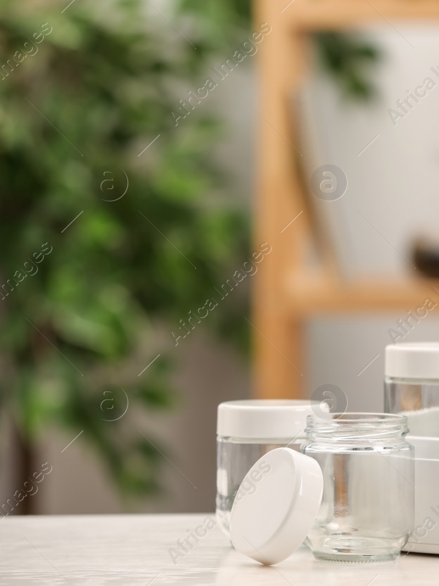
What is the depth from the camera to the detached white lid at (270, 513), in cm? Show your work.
Opposite edges: (299, 452), (252, 559)
Actual span across the view ≈ 6.5 cm
Apparent span = √((299 - 252)² + (559 - 452)²) = 117 px
Focal length ≈ 2360 px
Depth = focal length × actual span / apparent span = 2360 × 6.5 / 117 = 131.1 cm
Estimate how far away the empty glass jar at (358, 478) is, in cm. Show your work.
Opposite edges: (358, 412), (358, 561)
Actual span across the view ≈ 8.4 cm
Apparent span = 561 - 412 = 149 px
Depth = focal length × actual span / apparent span = 2360 × 8.4 / 149 = 133.0 cm
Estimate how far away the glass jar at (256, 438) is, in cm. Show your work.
Opposite edges: (228, 401), (228, 535)
Actual span across the view ≈ 7.8 cm
Apparent span = 535 - 401 = 134 px
Depth = focal length × actual span / apparent span = 2360 × 7.8 / 134 = 137.4 cm
